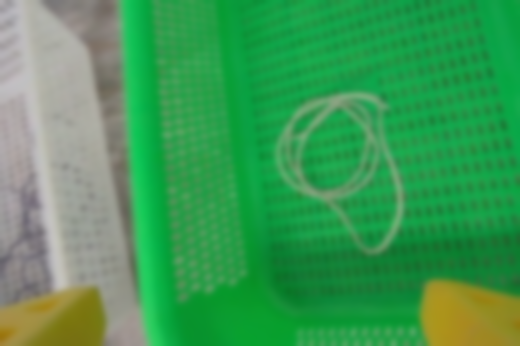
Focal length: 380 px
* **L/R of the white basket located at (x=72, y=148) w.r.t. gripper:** left
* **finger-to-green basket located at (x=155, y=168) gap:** 15.5 centimetres
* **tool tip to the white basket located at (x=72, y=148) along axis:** 20.0 centimetres
